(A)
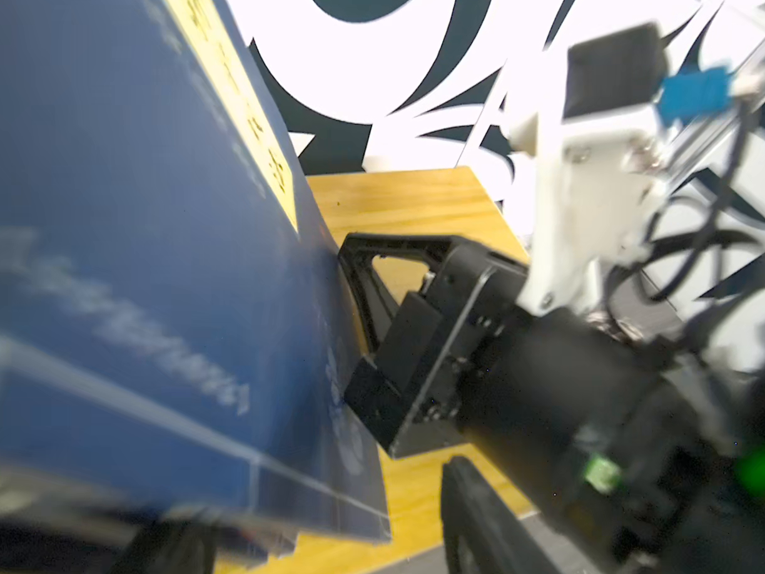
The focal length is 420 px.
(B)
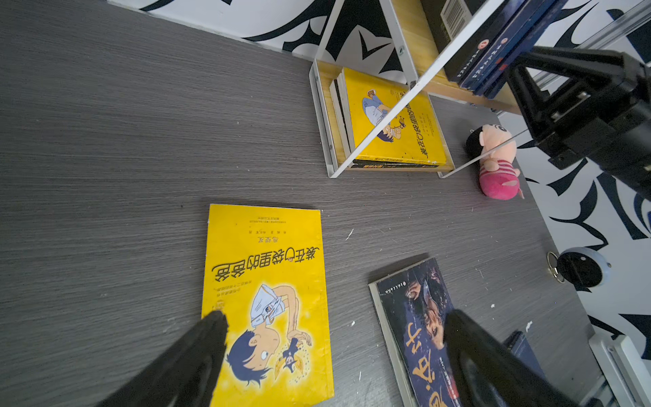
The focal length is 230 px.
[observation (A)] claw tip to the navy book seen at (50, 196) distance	3.1 in
